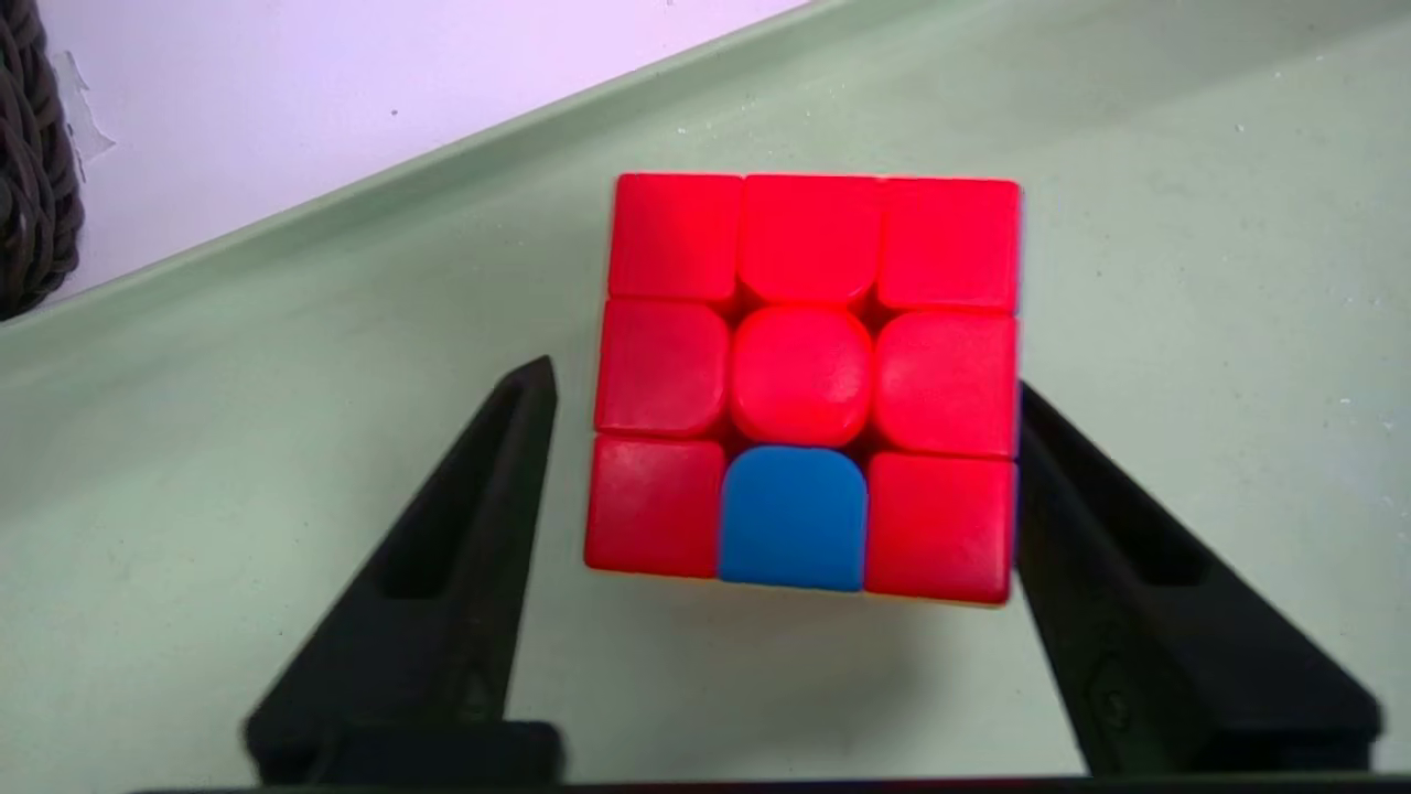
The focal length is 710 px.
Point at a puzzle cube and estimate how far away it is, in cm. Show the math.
Pixel: (803, 376)
Edge pixels: (600, 365), (1018, 394)
Size in pixels = √((1018 − 600)² + (394 − 365)²) = 419 px
True size ≈ 5.6 cm
Depth = focal length × true size ÷ size in pixels = 710 × 5.6 ÷ 419 = 9.5 cm
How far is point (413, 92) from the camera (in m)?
0.175
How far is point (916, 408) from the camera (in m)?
0.094
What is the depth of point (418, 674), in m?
0.066
